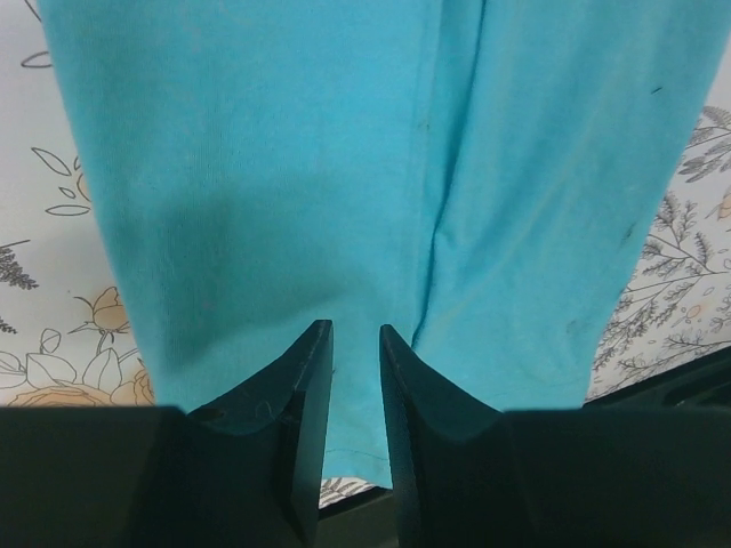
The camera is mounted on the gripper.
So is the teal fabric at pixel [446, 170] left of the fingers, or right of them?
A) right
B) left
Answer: A
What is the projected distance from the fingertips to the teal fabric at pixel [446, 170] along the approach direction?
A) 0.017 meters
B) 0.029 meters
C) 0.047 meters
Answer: C
